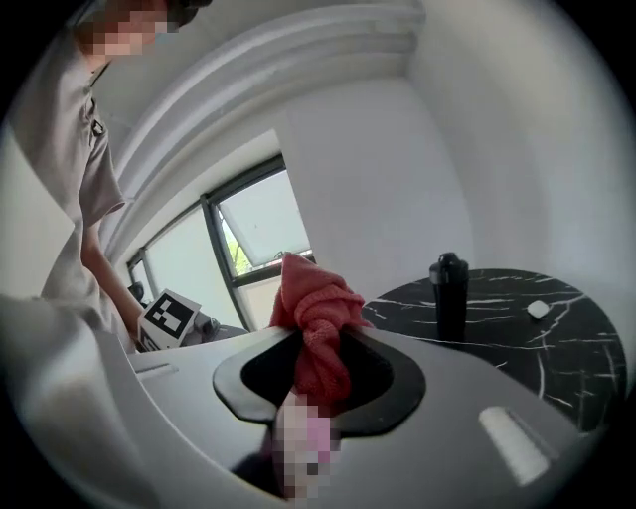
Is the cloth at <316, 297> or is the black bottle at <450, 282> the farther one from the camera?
The black bottle is further.
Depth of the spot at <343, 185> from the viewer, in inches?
Close to 32.0 inches.
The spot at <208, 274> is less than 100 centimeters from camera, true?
no
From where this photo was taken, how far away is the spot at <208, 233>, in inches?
It's roughly 50.0 inches from the lens.
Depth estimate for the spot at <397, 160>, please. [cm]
That's 75.4 centimeters.
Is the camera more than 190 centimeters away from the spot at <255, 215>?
no
